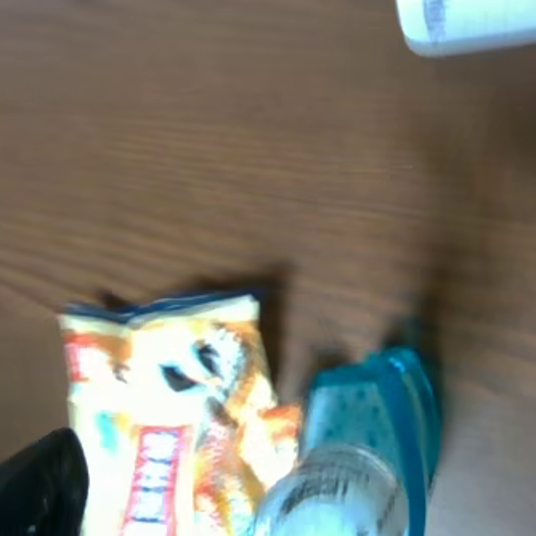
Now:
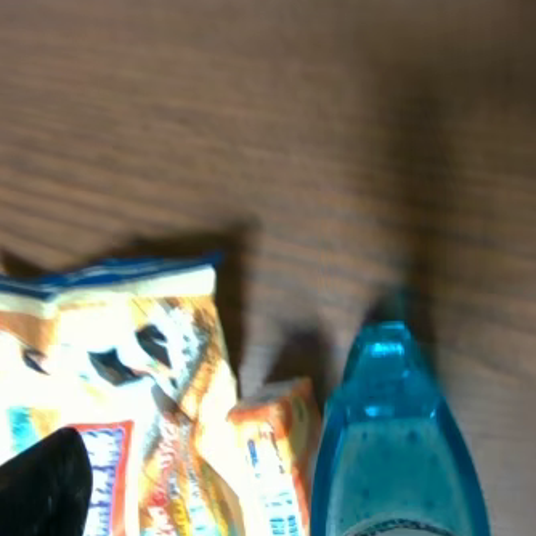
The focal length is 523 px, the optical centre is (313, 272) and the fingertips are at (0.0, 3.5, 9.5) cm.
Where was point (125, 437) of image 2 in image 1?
[186, 437]
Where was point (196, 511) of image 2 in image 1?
[236, 501]
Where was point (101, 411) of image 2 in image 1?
[168, 416]
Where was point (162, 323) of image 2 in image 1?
[216, 341]
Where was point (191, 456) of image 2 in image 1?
[235, 454]
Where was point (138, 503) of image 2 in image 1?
[192, 490]
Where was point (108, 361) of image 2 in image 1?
[173, 373]
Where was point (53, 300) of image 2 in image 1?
[132, 325]
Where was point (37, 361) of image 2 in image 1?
[118, 372]
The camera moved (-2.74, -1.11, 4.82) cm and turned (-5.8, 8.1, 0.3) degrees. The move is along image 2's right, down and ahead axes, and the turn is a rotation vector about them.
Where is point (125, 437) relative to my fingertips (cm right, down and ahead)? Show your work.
Match in image 1: (186, 437)
Lens distortion: small
Without the rotation = (186, 437) rotated by (5.8, -8.1, -0.3) degrees = (110, 387)
Parallax in y = 387 - 437 = -50 px
Pixels from centre = 387 - 272 = 115 px
Depth = (focal length · move down - pixels from centre · move ahead) / parallax = (523 · (-1.11) - 115 · 4.82) / (-50) = (-580.53 - 554.3) / (-50) = -1134.83 / (-50) = 22.7 cm
Right of the camera = (x - centre x) · depth / focal length = (125 - 313) · 22.7 / 523 = -8.2 cm
Down from the camera = (y - centre y) · depth / focal length = (437 - 272) · 22.7 / 523 = 7.2 cm
Offset = (right, down, depth) - fingertips = (-8.2, 7.2, 22.7) - (0.0, 3.5, 9.5) = (-8.2, 3.7, 13.2) cm
Is that point where the fingertips would close? no
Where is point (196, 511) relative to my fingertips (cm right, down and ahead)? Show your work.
Match in image 1: (236, 501)
Lens distortion: small
Without the rotation = (236, 501) rotated by (5.8, -8.1, -0.3) degrees = (164, 447)
Parallax in y = 447 - 511 = -64 px
Pixels from centre = 447 - 272 = 175 px
Depth = (focal length · move down - pixels from centre · move ahead) / parallax = (523 · (-1.11) - 175 · 4.82) / (-64) = (-580.53 - 843.5) / (-64) = -1424.03 / (-64) = 22.3 cm
Right of the camera = (x - centre x) · depth / focal length = (196 - 313) · 22.3 / 523 = -5.0 cm
Down from the camera = (y - centre y) · depth / focal length = (511 - 272) · 22.3 / 523 = 10.2 cm
Offset = (right, down, depth) - fingertips = (-5.0, 10.2, 22.3) - (0.0, 3.5, 9.5) = (-5.0, 6.7, 12.8) cm
Is that point where the fingertips would close? no
